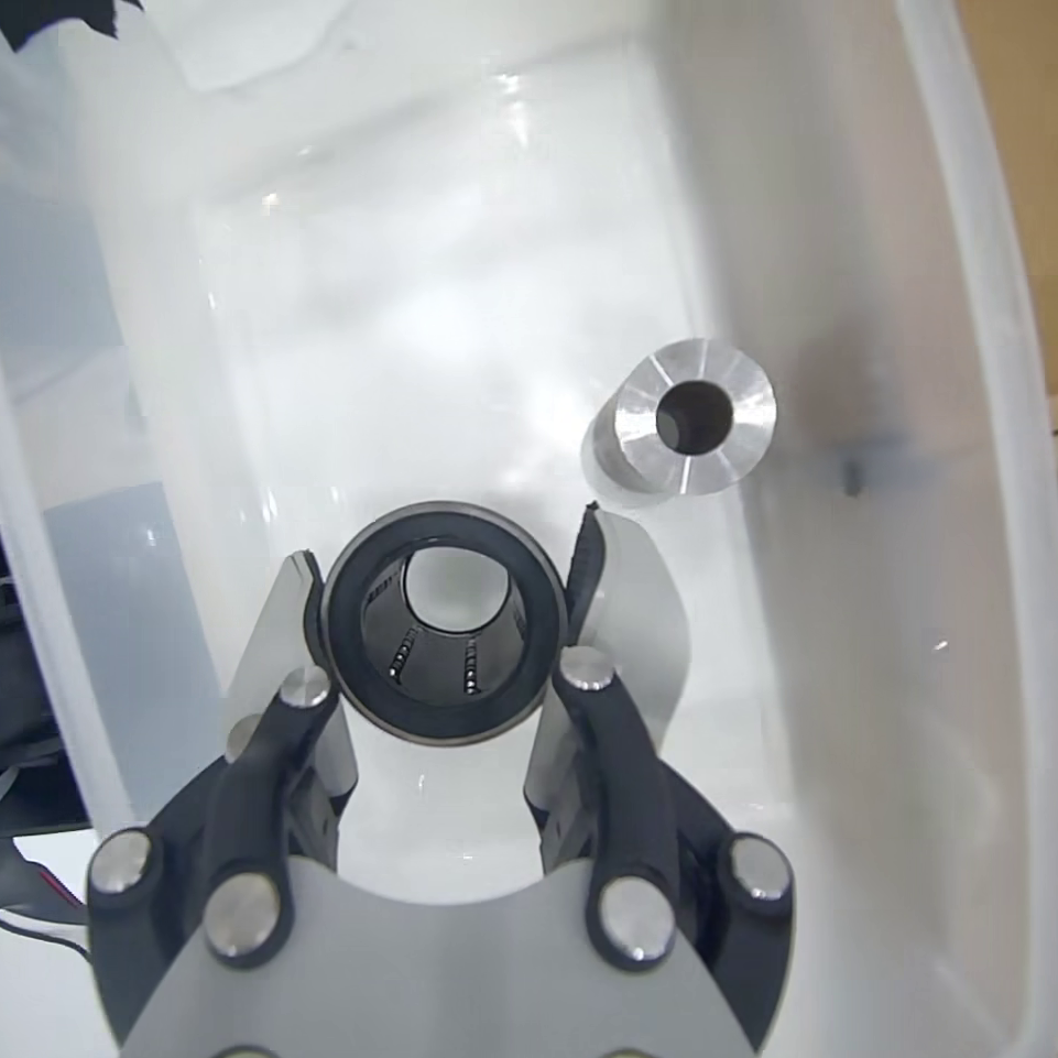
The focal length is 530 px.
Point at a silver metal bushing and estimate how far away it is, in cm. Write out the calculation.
Position in the image: (683, 427)
Endpoints: (628, 376), (745, 474)
Span in pixels = √((745 − 628)² + (474 − 376)²) = 153 px
Real span ≈ 3.8 cm
Depth = focal length × real span / span in pixels = 530 × 3.8 / 153 = 13.2 cm
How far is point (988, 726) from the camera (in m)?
0.093
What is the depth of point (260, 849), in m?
0.065
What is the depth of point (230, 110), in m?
0.160
